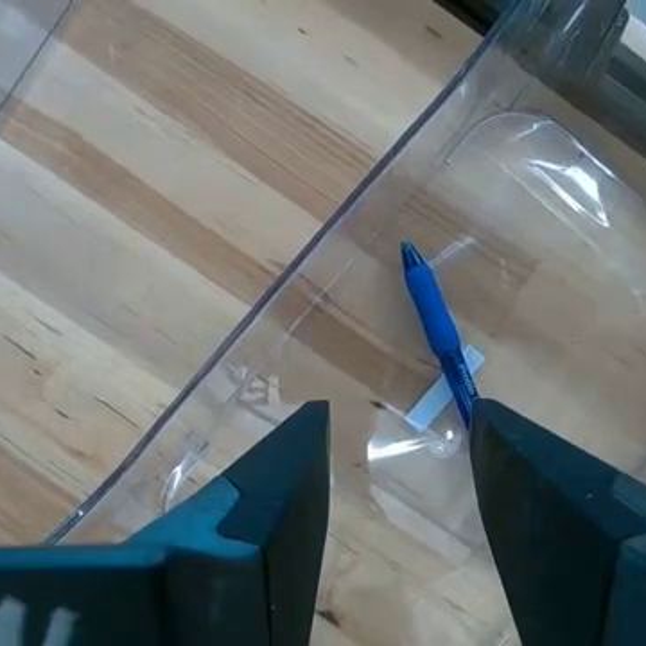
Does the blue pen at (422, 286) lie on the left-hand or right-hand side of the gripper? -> right
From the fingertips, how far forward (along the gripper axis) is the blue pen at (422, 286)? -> approximately 11.7cm
